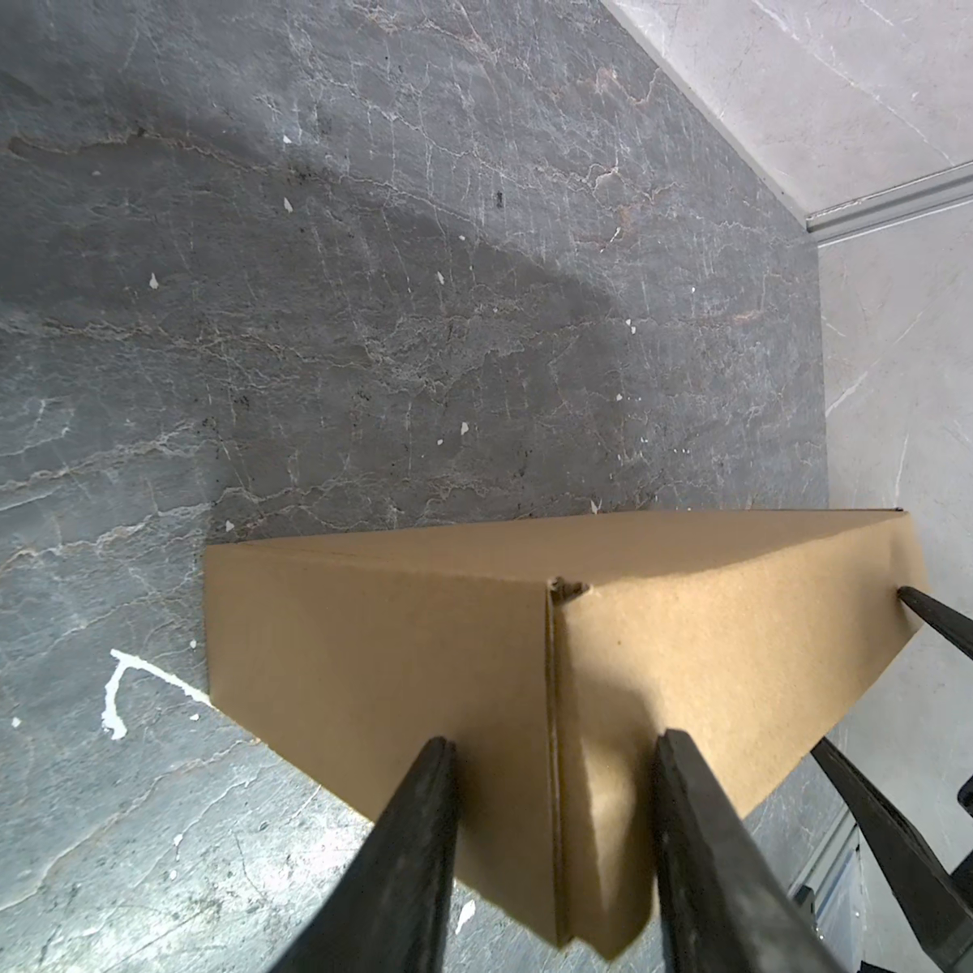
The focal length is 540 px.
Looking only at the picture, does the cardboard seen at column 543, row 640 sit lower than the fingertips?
no

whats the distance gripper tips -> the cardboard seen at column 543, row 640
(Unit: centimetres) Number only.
3.3

